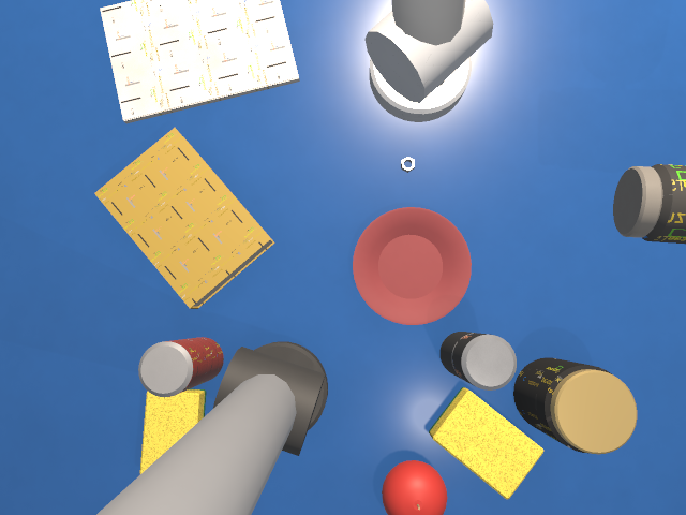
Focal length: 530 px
* **the can at pixel column 179, row 365 range from camera:** 20.2 in
* **farthest of the jar at pixel column 576, row 405 and the book at pixel column 184, row 219:** The book
* **point column 59, row 28 distance from viewpoint:** 27.5 in
* **range to point column 376, row 83:** 25.5 in
* **deeper of point column 298, row 122 and point column 483, row 14:** Point column 298, row 122
* **point column 172, row 229 camera distance:** 24.9 in
* **point column 422, row 305 depth:** 25.2 in
* **lens-to-point column 107, row 61 distance:** 27.2 in
